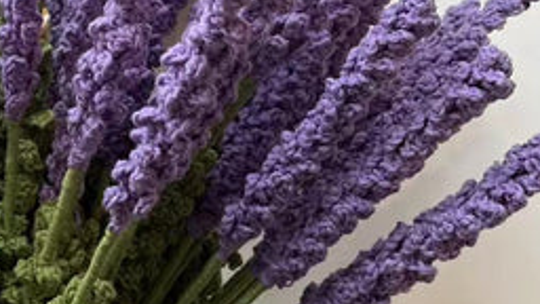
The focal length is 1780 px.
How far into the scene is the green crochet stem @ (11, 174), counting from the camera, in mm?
I'd say 742 mm.

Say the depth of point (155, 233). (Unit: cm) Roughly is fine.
I'd estimate 77 cm.

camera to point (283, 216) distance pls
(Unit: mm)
Somewhere near 754 mm.

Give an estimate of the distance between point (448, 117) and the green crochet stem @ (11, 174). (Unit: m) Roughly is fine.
About 0.18 m apart.

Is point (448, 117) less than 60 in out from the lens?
yes

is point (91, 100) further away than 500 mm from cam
yes

